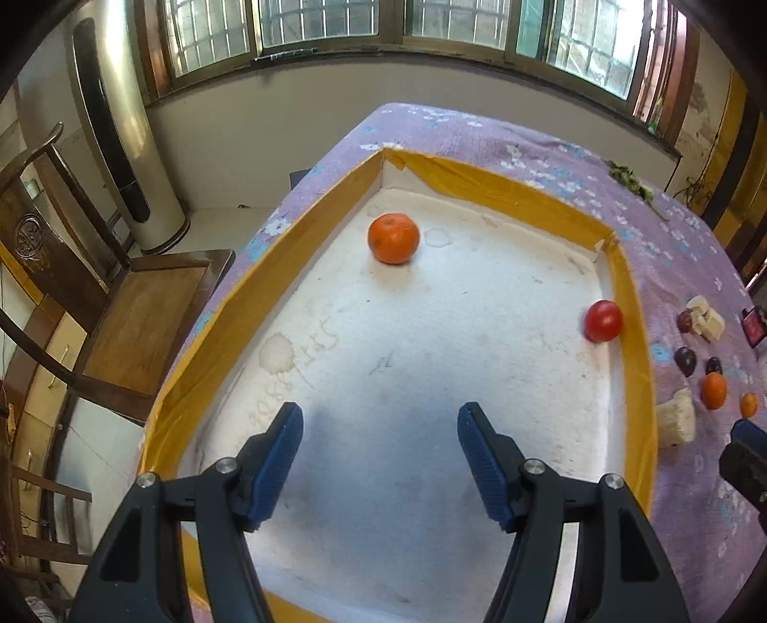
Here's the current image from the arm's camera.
Query: Does the dimpled orange mandarin have a width above 5 cm? (yes/no)
Result: No.
Query: The location of the dimpled orange mandarin seen at 394,236: how do I move the glossy red tomato seen at 603,320 there, using the camera's left/right, up/down and forward/back? Roughly is fine.
Result: 14 cm to the left / 5 cm up / 2 cm forward.
